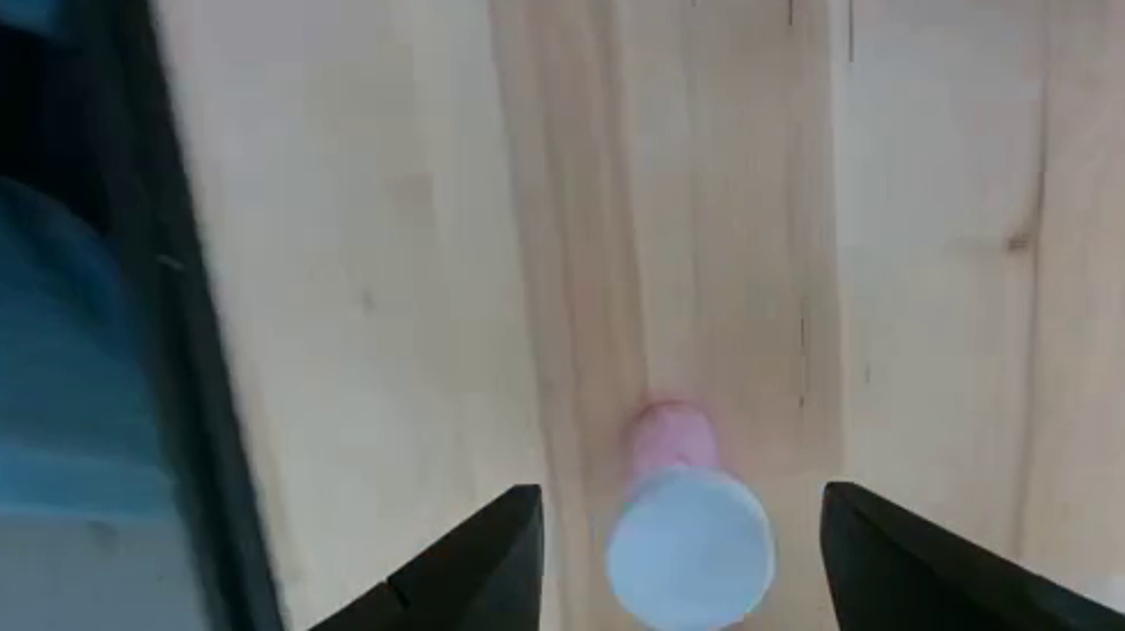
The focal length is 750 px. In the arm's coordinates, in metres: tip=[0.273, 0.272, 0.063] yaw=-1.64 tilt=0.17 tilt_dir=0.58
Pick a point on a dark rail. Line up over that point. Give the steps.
Dark rail: pixel (177, 333)
Going straight down, the gripper lands at: (700, 506)
Error right in the picture ≈ -0.123 m
Error up in the picture ≈ 0.019 m
Picture right, in the arm's axes = (cos(yaw), sin(yaw)) = (cos(-1.64), sin(-1.64)) = (-0.069, -0.998)
Picture up, in the arm's axes = (-sin(yaw), cos(yaw)) = (0.998, -0.069)
Move = error right × picture right + error up × picture up = -0.123 × (-0.069, -0.998) + 0.019 × (0.998, -0.069) = (0.027, 0.121) m
New position = tip + move = (0.273, 0.272) + (0.027, 0.121) = (0.300, 0.393) m
Length of the move = √(0.027² + 0.121²) = 0.124 m
Already lined up (within 0.02 m)? 0.124 ≥ 0.02, so no
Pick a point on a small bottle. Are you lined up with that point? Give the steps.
Small bottle: pixel (685, 540)
Going straight down, the gripper lands at: (700, 506)
Error right in the picture ≈ -0.002 m
Error up in the picture ≈ -0.005 m
Picture right, in the arm's axes = (cos(yaw), sin(yaw)) = (cos(-1.64), sin(-1.64)) = (-0.069, -0.998)
Picture up, in the arm's axes = (-sin(yaw), cos(yaw)) = (0.998, -0.069)
Move = error right × picture right + error up × picture up = -0.002 × (-0.069, -0.998) + (-0.005) × (0.998, -0.069) = (-0.005, 0.002) m
New position = tip + move = (0.273, 0.272) + (-0.005, 0.002) = (0.268, 0.274) m
Length of the move = √((-0.005)² + 0.002²) = 0.005 m
Lined up (within 0.02 m)? 0.005 < 0.02, so yes
